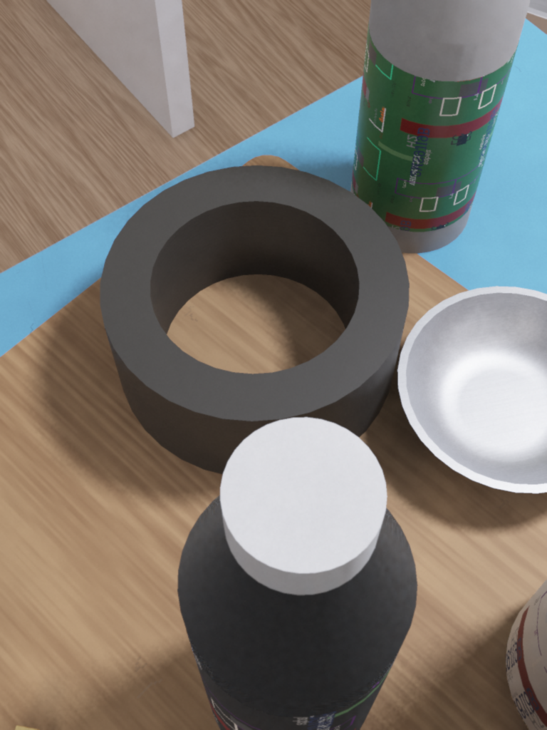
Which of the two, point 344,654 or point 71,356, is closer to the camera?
point 344,654

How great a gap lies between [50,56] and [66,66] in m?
0.043

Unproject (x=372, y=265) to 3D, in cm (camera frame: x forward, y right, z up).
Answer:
(34.1, 3.6, 3.6)

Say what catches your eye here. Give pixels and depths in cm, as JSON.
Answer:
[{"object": "bottle", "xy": [297, 582], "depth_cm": 16.5}]

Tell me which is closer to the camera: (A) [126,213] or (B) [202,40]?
(A) [126,213]

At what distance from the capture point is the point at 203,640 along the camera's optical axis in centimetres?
20.1

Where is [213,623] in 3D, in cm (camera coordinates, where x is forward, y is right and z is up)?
(19.5, -1.3, -5.4)

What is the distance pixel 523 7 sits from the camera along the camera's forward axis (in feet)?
1.018

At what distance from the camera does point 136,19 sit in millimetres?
1535

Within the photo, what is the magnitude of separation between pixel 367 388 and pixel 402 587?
0.425 feet

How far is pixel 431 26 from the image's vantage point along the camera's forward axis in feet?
0.995

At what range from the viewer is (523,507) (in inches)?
13.58

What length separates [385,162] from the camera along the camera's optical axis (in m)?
0.363

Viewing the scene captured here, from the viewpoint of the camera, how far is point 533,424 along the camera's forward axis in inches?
14.09

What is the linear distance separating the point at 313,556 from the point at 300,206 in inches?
8.47

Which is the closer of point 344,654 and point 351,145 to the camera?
point 344,654

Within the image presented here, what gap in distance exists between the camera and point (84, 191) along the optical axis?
163.2 centimetres
